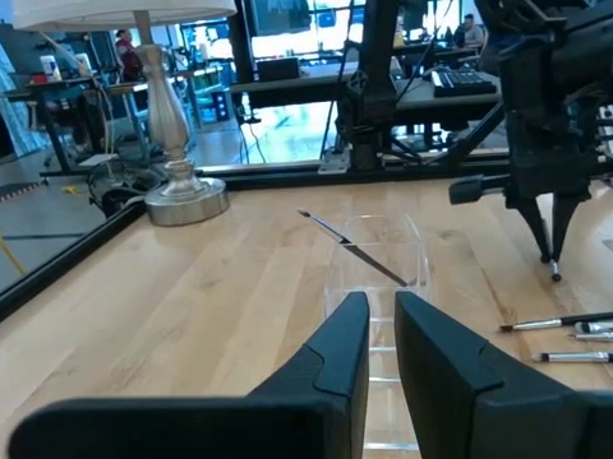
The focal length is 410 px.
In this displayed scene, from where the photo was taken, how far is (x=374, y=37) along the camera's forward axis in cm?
59.4

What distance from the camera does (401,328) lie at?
3.65 inches

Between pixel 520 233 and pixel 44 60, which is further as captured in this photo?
pixel 44 60

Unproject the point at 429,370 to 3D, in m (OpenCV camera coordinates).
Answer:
(0.023, 0.026, 0.075)

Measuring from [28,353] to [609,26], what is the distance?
21.40 inches

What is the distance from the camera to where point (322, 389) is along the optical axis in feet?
0.194

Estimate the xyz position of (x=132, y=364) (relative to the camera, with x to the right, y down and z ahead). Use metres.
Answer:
(-0.145, 0.113, 0.354)

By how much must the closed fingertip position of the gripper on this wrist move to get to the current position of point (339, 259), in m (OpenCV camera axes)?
(0.020, 0.014, 0.366)

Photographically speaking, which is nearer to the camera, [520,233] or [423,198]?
[520,233]

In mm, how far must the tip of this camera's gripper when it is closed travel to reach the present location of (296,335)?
263

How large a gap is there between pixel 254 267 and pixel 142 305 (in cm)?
12.4

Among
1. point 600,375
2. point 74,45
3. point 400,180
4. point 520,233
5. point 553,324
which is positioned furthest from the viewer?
point 74,45

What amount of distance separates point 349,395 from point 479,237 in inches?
18.31

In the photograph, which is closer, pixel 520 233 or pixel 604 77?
pixel 604 77

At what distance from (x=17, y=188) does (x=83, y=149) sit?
75.8cm

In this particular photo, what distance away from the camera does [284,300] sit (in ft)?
1.357

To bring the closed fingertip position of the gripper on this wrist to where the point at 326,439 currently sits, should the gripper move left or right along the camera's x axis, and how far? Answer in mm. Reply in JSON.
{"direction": "left", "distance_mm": 16}

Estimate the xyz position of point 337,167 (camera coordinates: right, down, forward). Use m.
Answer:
(0.057, -0.109, 0.733)

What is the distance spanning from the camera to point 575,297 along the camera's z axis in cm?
35.0

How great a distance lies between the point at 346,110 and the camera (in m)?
0.680

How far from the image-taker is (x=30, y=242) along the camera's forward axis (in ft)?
9.196

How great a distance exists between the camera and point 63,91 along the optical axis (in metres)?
3.731

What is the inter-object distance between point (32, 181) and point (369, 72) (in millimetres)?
4514

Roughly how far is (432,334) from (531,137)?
0.331 m

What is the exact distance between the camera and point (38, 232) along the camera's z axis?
116.41 inches

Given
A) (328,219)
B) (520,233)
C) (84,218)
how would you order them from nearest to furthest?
1. (520,233)
2. (328,219)
3. (84,218)

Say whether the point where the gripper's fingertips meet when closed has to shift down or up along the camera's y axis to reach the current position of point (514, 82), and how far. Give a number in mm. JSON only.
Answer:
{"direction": "up", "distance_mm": 147}
